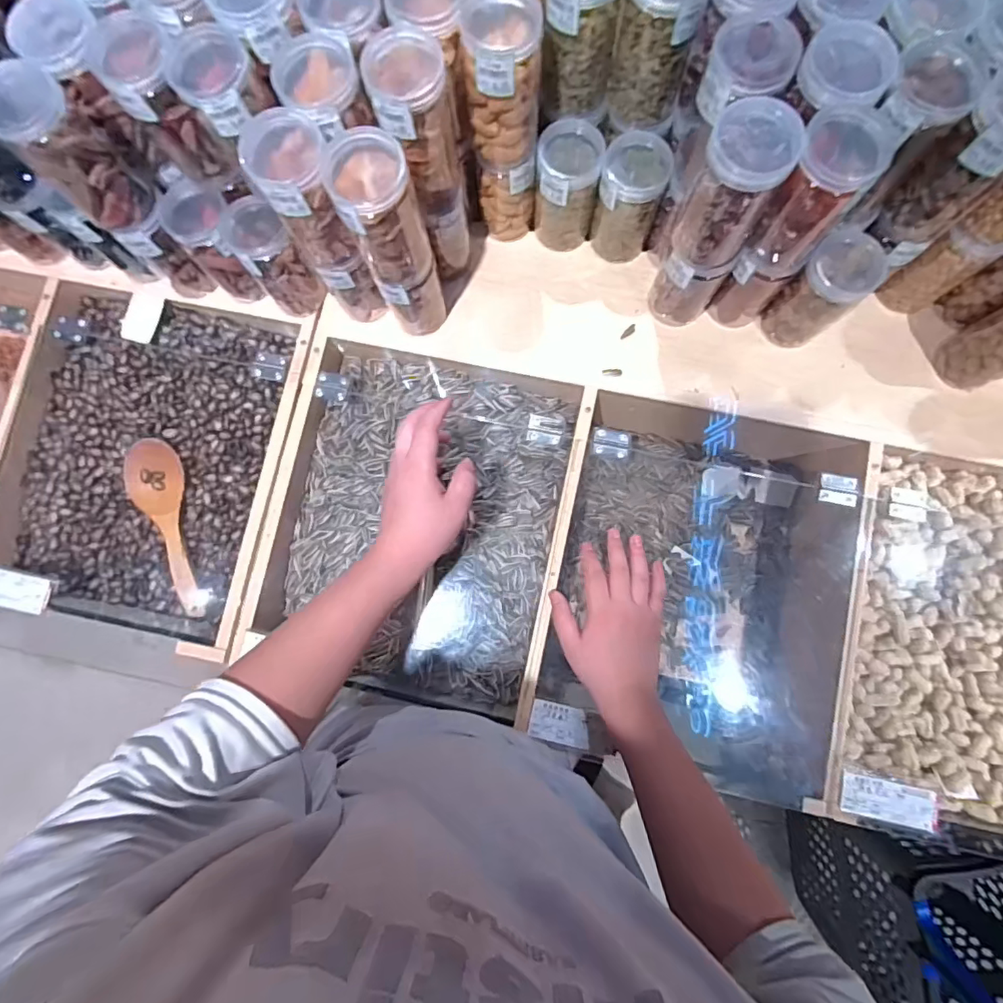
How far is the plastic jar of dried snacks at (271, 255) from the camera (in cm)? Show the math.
Edge pixels: (227, 206), (320, 307)
True size ≈ 15.2 cm
Size in the image = √((320 - 227)² + (307 - 206)²) = 137 px
Focal length ≈ 540 px
Distance from the camera = focal length × true size / size in the image = 540 × 15.2 / 137 = 59.9 cm
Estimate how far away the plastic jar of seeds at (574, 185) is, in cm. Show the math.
Edge pixels: (577, 118), (555, 251)
True size ≈ 14.6 cm
Size in the image = √((577 - 555)² + (251 - 118)²) = 135 px
Distance from the camera = focal length × true size / size in the image = 540 × 14.6 / 135 = 58.4 cm
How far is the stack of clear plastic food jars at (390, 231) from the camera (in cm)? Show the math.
Edge pixels: (351, 129), (419, 335)
True size ≈ 20.8 cm
Size in the image = √((419 - 351)² + (335 - 129)²) = 217 px
Distance from the camera = focal length × true size / size in the image = 540 × 20.8 / 217 = 51.8 cm
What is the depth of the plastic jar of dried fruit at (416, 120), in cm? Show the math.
Edge pixels: (401, 24), (444, 204)
True size ≈ 16.3 cm
Size in the image = √((444 - 401)² + (204 - 24)²) = 185 px
Distance from the camera = focal length × true size / size in the image = 540 × 16.3 / 185 = 47.6 cm
